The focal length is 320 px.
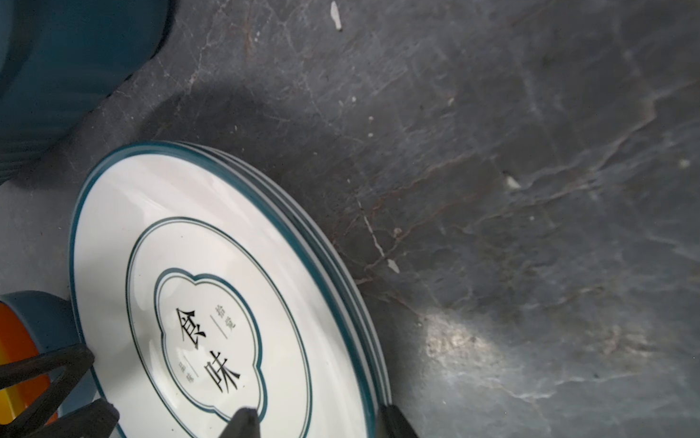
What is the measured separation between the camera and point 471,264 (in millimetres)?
116

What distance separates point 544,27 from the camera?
0.098 m

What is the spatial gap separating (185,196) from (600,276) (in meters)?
0.147

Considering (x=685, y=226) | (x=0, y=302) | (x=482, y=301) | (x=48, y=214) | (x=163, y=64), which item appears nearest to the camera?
(x=685, y=226)

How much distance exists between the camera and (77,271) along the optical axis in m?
0.171

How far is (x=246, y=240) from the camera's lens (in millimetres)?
120

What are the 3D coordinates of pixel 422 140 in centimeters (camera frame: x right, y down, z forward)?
(2.4, -2.5, 11.6)

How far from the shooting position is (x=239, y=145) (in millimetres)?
148

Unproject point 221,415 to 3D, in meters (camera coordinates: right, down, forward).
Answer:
(-0.072, 0.102, 0.164)

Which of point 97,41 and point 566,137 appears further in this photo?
point 97,41

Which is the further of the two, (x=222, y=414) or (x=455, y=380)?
(x=222, y=414)

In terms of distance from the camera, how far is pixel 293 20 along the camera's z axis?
12.7 centimetres

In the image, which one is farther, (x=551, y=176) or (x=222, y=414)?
(x=222, y=414)

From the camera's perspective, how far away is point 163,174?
126 millimetres

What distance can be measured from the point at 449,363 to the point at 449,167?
0.070 metres

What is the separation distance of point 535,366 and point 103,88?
222mm

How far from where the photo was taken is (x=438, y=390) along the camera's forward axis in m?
0.129

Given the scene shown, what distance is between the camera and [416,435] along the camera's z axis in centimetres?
7.7

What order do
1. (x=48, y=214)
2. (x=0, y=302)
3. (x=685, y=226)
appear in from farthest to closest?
1. (x=48, y=214)
2. (x=0, y=302)
3. (x=685, y=226)

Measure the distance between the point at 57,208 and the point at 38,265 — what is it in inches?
3.42

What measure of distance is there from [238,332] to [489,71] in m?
0.137

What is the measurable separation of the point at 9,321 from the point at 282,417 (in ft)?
0.733

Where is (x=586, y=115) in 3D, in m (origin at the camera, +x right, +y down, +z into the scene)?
(0.065, -0.026, 0.098)
